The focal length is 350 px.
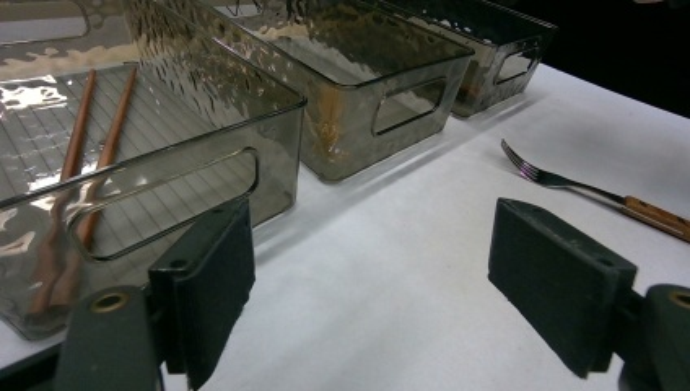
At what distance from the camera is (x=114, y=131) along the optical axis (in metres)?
0.254

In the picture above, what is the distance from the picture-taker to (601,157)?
34.3 centimetres

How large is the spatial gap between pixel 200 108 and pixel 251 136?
0.145 m

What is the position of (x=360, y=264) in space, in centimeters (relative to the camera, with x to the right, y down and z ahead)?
(1.0, 4.1, 20.6)

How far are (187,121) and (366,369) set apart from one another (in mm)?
234

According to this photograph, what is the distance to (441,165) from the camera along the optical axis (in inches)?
11.55

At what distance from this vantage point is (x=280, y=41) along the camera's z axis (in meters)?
0.446

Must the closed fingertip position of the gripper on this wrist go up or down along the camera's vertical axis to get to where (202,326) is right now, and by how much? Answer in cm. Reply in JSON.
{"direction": "down", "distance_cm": 1.8}

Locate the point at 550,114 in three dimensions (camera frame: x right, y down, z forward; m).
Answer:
(0.237, -0.092, 0.400)

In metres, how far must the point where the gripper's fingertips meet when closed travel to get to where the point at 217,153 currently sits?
0.086

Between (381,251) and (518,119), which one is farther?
(518,119)

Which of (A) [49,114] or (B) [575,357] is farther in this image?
(A) [49,114]

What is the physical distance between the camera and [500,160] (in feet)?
1.023

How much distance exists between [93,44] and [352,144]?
27.1 centimetres

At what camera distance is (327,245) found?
0.213 m

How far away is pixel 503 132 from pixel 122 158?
33.5 centimetres

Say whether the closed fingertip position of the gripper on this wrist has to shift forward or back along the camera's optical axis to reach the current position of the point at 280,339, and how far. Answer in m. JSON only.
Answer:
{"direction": "forward", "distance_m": 0.053}

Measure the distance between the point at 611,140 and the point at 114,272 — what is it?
1.487 ft

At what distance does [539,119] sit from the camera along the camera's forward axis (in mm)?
386

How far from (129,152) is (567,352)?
272 mm

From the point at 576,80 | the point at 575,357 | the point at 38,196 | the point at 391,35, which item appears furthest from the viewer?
the point at 576,80

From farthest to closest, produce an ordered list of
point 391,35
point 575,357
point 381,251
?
point 391,35 > point 381,251 > point 575,357

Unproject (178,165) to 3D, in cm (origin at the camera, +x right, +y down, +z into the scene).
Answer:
(-6.9, -1.2, 14.8)

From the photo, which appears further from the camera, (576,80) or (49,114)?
(576,80)

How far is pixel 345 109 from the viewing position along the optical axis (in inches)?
8.40

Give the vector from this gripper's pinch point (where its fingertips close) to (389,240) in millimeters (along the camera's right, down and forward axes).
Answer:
(19, 22, 110)

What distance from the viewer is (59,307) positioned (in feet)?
0.474
